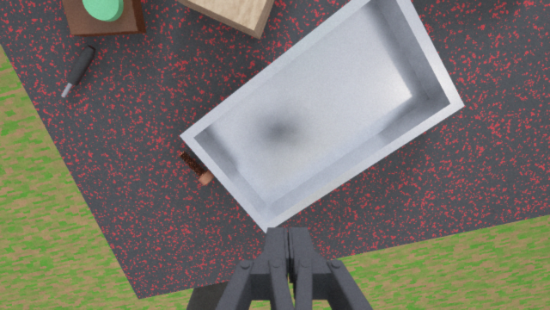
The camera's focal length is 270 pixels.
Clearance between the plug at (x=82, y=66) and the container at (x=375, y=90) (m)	0.107 m
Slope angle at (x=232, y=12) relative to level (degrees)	26°
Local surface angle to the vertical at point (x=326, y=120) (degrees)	90°
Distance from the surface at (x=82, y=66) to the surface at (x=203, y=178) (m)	0.151 m
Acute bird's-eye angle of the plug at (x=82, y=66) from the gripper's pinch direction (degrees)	50°
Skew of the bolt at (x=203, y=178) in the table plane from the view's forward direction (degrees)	41°
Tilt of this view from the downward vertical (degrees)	19°
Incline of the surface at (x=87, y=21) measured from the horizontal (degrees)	0°
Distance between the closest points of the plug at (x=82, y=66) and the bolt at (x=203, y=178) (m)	0.114 m
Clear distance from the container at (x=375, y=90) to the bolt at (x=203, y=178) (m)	0.016 m
